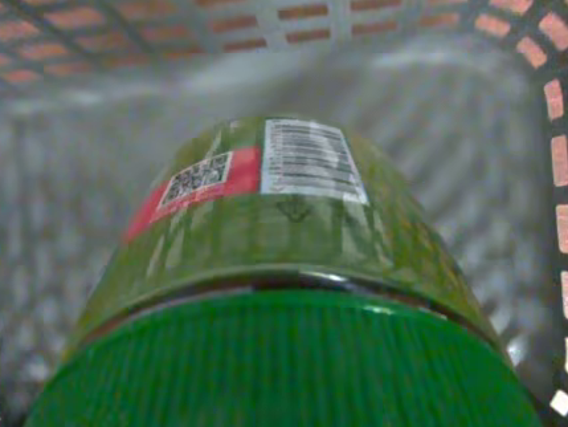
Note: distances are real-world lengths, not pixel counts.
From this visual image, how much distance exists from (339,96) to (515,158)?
0.109m

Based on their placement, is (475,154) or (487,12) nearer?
(487,12)

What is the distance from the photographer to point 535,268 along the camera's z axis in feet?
0.797

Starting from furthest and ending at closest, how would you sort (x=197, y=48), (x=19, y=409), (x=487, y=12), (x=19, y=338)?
(x=19, y=338)
(x=197, y=48)
(x=487, y=12)
(x=19, y=409)

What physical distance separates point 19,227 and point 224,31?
7.71 inches

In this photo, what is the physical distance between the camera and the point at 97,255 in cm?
28.7

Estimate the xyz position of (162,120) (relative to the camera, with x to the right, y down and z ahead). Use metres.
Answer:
(-0.078, -0.060, 0.275)

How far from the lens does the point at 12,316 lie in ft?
0.978

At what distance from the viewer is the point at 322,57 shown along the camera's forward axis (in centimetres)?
25.2

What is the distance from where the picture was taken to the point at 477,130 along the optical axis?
247 millimetres

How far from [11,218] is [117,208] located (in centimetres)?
7.7

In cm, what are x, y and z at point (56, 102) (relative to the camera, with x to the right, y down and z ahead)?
(-15.0, -7.3, 28.3)

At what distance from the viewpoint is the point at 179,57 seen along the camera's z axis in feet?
0.809

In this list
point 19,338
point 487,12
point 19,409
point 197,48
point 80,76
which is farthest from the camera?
point 19,338

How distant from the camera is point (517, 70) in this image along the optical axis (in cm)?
23.5

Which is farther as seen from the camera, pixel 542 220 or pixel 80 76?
pixel 80 76

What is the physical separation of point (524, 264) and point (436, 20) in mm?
146

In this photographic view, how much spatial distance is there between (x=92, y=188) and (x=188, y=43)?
120 mm

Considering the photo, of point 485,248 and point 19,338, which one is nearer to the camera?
point 485,248

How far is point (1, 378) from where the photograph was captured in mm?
302

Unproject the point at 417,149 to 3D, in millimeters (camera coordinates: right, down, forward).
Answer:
(79, -38, 252)

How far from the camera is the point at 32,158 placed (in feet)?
0.954

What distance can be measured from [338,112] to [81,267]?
0.644ft
